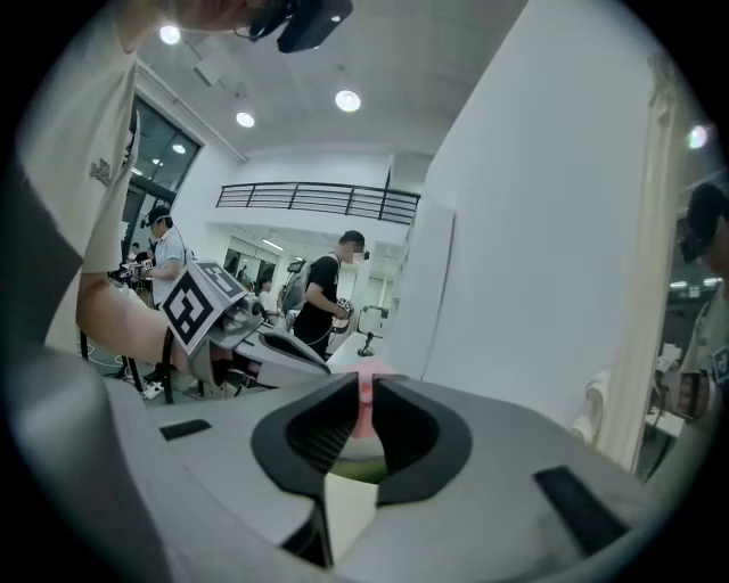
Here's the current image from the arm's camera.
Question: Quick check: how far is the spot at pixel (436, 251) from the spot at pixel (460, 272)?
(1) 37.7 centimetres
(2) 25.7 centimetres
Answer: 2

Question: What's the 3D distance the spot at pixel (250, 355) to the spot at pixel (223, 178)?
(1) 677.2 centimetres
(2) 451.2 centimetres
Answer: 1

Question: Let me know the depth of the spot at pixel (223, 178).
(1) 635.5 centimetres
(2) 243.6 centimetres
(3) 150.8 centimetres
(4) 393.4 centimetres
Answer: 4

Question: how far the spot at pixel (342, 196) from the spot at pixel (273, 159)
(1) 273.5 centimetres
(2) 170.4 centimetres
(3) 438.8 centimetres
Answer: 1

Question: farther from camera: the spot at pixel (250, 355) or the spot at pixel (436, 251)?
(1) the spot at pixel (250, 355)
(2) the spot at pixel (436, 251)
Answer: 2

Question: The spot at pixel (342, 196) further away than the spot at pixel (513, 369)?
(1) No
(2) Yes
Answer: 2

